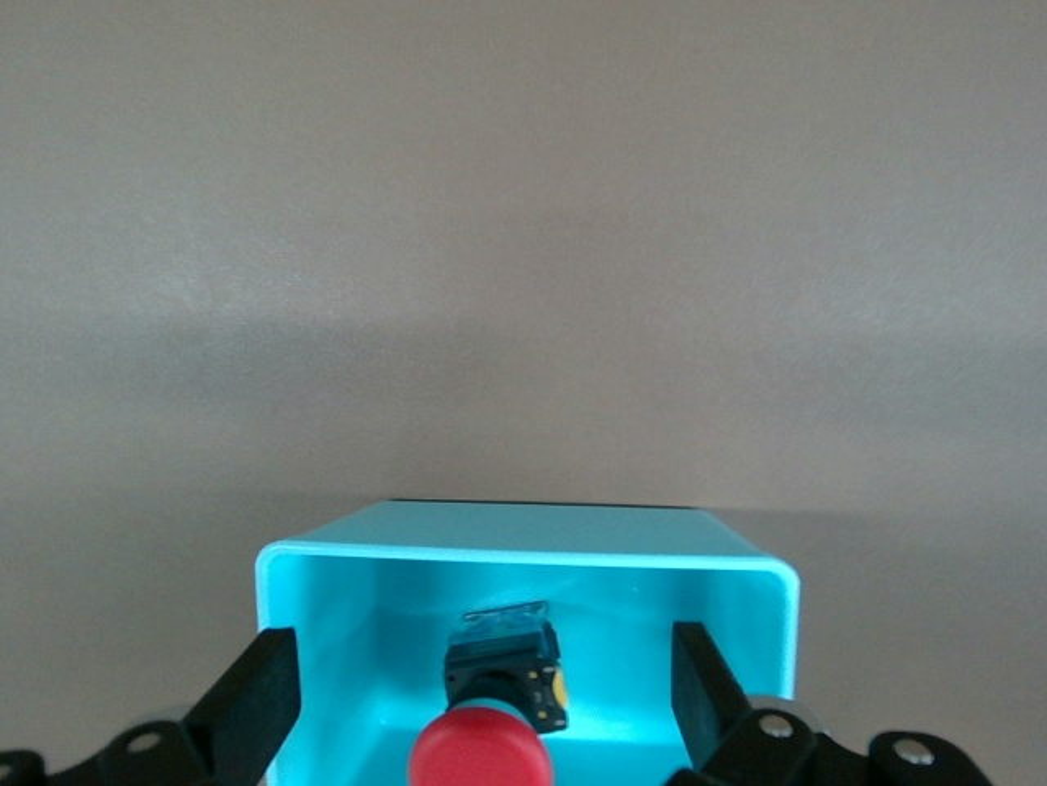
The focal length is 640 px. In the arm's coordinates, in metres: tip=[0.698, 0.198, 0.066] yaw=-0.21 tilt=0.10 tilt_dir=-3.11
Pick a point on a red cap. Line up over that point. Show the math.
Red cap: at (478, 754)
Spot straight below the gripper: (520, 544)
Error right in the picture ≈ -0.002 m
Error up in the picture ≈ -0.026 m
Picture right, in the arm's axes = (cos(yaw), sin(yaw)) = (cos(-0.21), sin(-0.21)) = (0.978, -0.208)
Picture up, in the arm's axes = (-sin(yaw), cos(yaw)) = (0.208, 0.978)
Move = error right × picture right + error up × picture up = -0.002 × (0.978, -0.208) + (-0.026) × (0.208, 0.978) = (-0.007, -0.025) m
Target = tip + move = (0.698, 0.198) + (-0.007, -0.025) = (0.691, 0.173) m
Distance to move = √((-0.007)² + (-0.025)²) = 0.026 m
Lined up before moving (within 0.02 m)? 0.026 ≥ 0.02, so no
